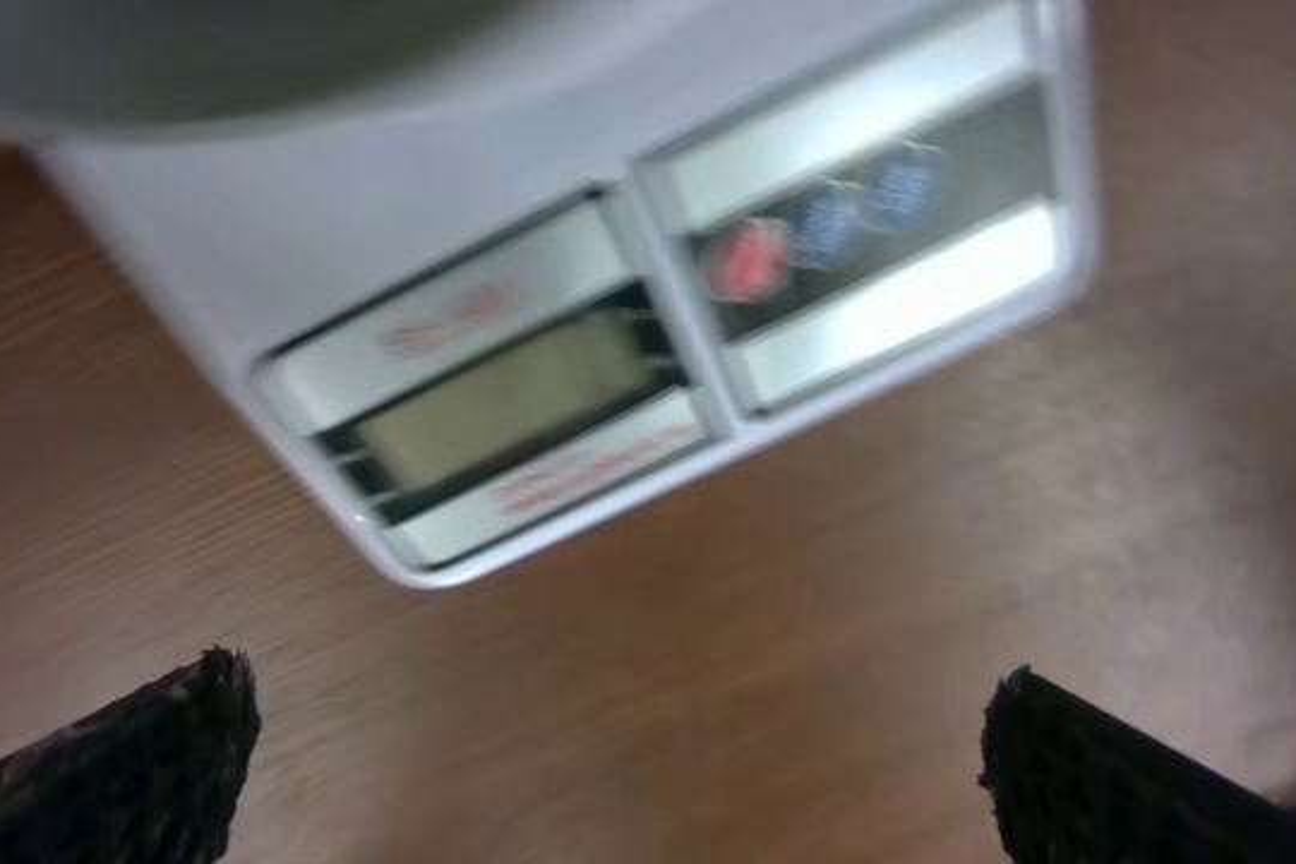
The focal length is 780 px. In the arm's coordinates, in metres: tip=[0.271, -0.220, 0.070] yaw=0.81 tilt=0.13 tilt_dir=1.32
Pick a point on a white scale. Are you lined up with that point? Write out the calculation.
White scale: at (524, 291)
Going straight down, the gripper lands at: (594, 482)
Error right in the picture ≈ -0.012 m
Error up in the picture ≈ 0.039 m
Picture right, in the arm's axes = (cos(yaw), sin(yaw)) = (cos(0.81), sin(0.81)) = (0.689, 0.724)
Picture up, in the arm's axes = (-sin(yaw), cos(yaw)) = (-0.724, 0.689)
Move = error right * picture right + error up * picture up = -0.012 * (0.689, 0.724) + 0.039 * (-0.724, 0.689) = (-0.037, 0.018) m
Target = tip + move = (0.271, -0.220) + (-0.037, 0.018) = (0.234, -0.202) m
Length of the move = sqrt((-0.037)^2 + 0.018^2) = 0.041 m
Lined up (within 0.02 m)? 0.041 >= 0.02, so no
